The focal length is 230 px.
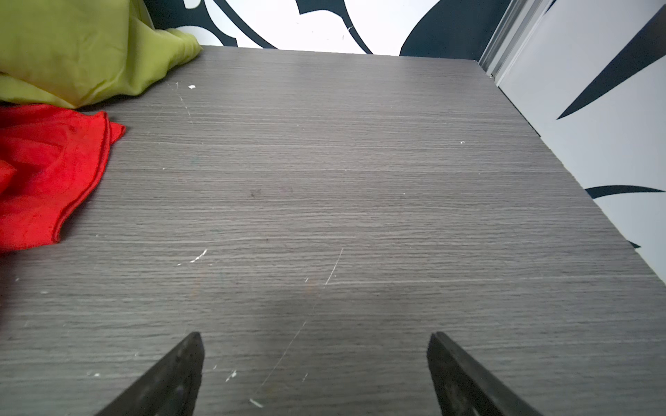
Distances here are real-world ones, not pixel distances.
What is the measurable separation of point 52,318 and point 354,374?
0.570 feet

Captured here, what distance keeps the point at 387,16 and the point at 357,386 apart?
0.428 meters

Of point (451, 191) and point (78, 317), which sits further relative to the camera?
point (451, 191)

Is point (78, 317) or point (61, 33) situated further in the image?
point (61, 33)

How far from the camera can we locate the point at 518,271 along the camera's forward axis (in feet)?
0.557

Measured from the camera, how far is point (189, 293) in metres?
0.145

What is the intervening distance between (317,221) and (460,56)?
401mm

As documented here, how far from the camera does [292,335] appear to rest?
0.136 m

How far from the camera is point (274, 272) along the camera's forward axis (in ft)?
0.511

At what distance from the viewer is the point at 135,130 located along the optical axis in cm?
22.7

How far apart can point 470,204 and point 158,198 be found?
25.9 centimetres

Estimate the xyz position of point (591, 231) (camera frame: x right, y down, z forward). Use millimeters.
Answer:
(228, 17, 195)

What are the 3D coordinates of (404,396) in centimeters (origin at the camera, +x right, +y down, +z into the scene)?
(4.5, 9.3, 12.3)

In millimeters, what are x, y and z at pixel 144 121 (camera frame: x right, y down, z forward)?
(-176, -83, 235)

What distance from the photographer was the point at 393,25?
353 mm

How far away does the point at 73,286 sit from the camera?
0.470 feet

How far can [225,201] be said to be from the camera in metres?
0.186

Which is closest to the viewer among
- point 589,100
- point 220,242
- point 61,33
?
point 220,242

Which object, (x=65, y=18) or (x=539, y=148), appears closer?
(x=65, y=18)

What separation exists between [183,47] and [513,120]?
0.411 metres

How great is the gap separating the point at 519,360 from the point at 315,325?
0.122m

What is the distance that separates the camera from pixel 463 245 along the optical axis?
179mm

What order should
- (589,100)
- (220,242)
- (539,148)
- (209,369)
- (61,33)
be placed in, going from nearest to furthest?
1. (209,369)
2. (220,242)
3. (61,33)
4. (539,148)
5. (589,100)
